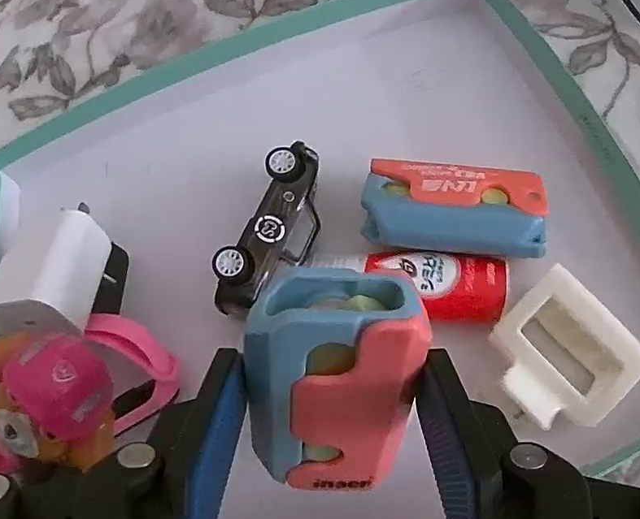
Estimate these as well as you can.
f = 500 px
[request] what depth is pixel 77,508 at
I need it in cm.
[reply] Pixel 77,508 lies at roughly 6.5 cm from the camera.
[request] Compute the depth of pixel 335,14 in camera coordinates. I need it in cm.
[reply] Along the camera's viewing axis, pixel 335,14 is 22.9 cm out.
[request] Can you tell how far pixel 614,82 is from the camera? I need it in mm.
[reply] Pixel 614,82 appears at a camera distance of 214 mm.
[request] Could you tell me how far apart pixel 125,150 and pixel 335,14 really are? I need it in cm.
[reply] The 3D distance between pixel 125,150 and pixel 335,14 comes to 13.0 cm.
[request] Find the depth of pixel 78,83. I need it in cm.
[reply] Measured from the camera, pixel 78,83 is 27.8 cm away.
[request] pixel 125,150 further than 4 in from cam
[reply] Yes.
